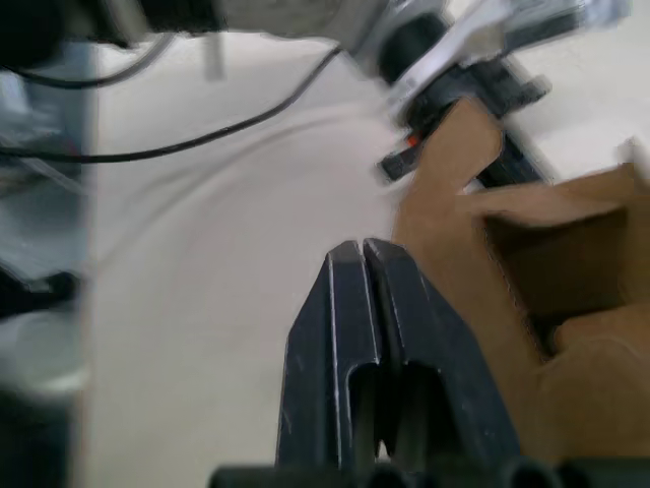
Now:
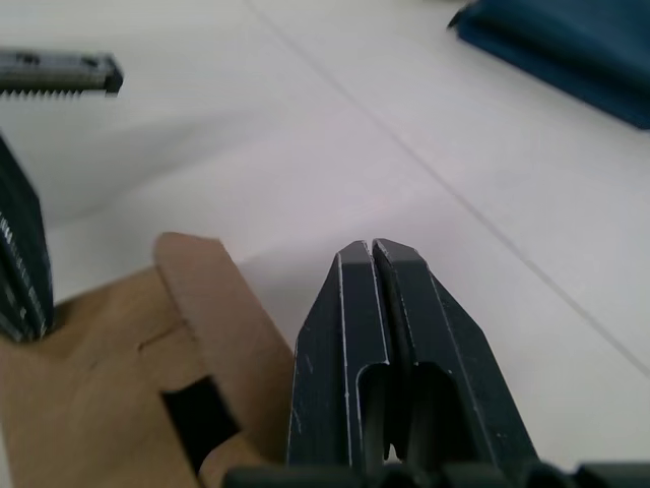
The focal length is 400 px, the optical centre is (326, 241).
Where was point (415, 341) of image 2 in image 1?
on the gripper
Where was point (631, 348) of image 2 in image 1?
out of view
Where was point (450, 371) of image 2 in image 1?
on the gripper
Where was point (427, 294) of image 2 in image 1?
on the gripper
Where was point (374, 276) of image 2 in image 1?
on the gripper
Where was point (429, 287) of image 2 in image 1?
on the gripper
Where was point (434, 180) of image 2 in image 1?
out of view
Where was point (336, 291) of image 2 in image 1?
on the gripper
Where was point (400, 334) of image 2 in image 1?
on the gripper
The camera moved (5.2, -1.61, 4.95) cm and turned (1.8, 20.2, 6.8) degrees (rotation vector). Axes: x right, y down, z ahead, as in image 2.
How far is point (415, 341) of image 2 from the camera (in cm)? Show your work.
Match in image 1: it moves with the camera, so can't triangulate
Depth ≈ 6.1 cm
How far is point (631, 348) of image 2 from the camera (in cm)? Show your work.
Match in image 1: out of view, so can't triangulate
Depth ≈ 21.3 cm
